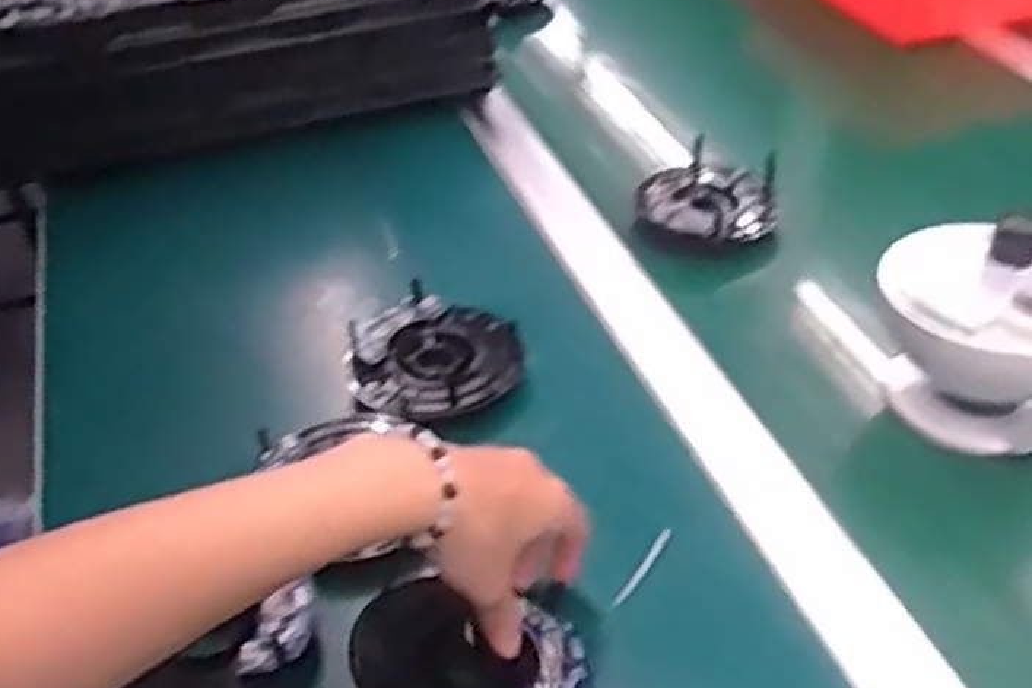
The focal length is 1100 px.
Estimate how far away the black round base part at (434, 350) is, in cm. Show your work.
Opposite edges: (344, 356), (524, 355)
Real span ≈ 10.7 cm
Span in the image = √((524 - 344)² + (356 - 355)²) = 180 px
Depth = focal length · real span / span in the image = 1100 · 10.7 / 180 = 65.4 cm
